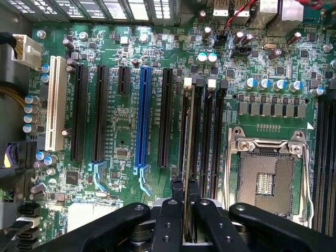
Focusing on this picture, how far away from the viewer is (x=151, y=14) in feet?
0.573

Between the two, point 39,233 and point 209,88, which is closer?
point 209,88

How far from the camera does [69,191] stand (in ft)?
0.651

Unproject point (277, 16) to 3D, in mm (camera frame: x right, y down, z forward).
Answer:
(90, -91, 167)

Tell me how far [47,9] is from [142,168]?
0.161 metres

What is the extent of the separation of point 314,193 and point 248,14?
0.170 m

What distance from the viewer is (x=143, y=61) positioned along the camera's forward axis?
0.640ft

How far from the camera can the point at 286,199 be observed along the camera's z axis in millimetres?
188

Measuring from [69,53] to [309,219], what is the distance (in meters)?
0.270

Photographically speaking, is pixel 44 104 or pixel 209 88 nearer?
pixel 209 88

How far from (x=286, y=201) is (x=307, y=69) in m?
0.123

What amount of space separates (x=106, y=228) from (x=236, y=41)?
0.180 metres

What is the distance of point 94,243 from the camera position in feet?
0.251

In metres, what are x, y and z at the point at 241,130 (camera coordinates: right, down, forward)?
(0.068, 0.002, 0.190)

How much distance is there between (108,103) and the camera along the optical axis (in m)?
0.197

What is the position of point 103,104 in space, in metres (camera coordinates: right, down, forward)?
(-0.059, -0.022, 0.192)

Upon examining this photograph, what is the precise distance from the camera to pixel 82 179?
0.198 metres

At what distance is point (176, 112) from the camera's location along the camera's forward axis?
0.193m

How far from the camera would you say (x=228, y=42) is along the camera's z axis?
0.628 ft

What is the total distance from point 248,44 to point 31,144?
0.731ft
